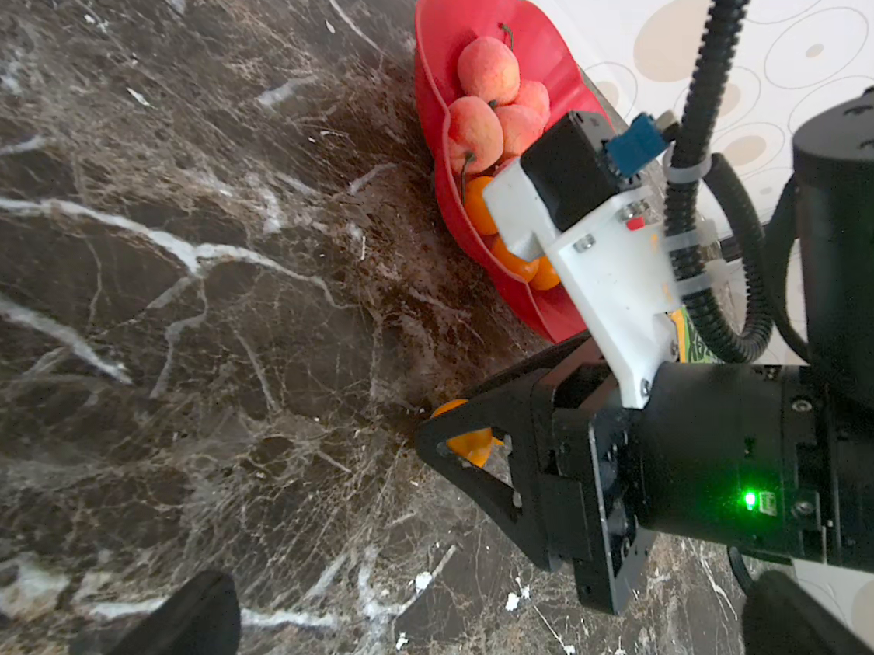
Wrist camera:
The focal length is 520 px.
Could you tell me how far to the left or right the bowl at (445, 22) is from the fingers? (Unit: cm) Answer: Around 2.4 cm to the left.
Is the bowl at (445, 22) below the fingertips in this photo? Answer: No.
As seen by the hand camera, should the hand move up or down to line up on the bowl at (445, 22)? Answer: Up, in the image.
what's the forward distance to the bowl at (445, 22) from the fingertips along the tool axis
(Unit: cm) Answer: 27.1 cm ahead.
